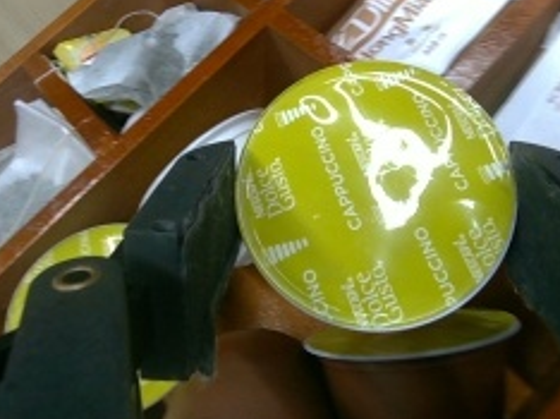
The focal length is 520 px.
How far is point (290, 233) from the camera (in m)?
0.09
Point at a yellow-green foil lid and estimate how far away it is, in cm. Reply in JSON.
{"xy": [376, 185], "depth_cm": 8.3}
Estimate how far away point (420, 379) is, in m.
0.11
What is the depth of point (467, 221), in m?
0.08
